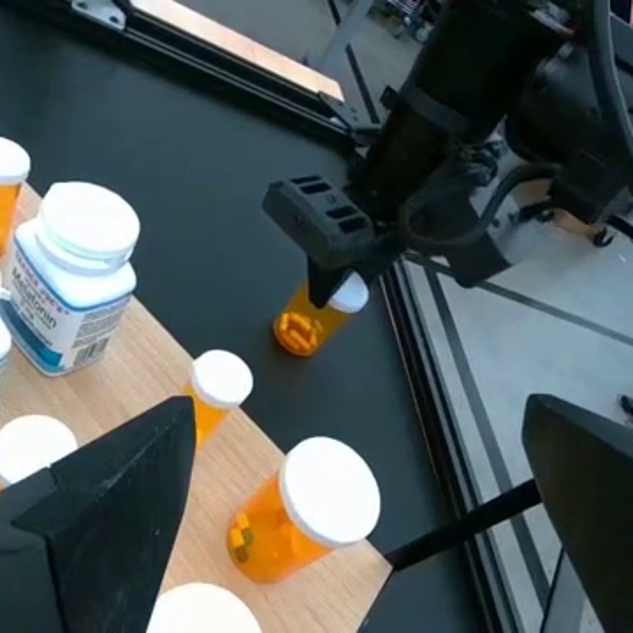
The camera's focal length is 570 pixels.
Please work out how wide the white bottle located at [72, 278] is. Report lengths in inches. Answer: 2 in
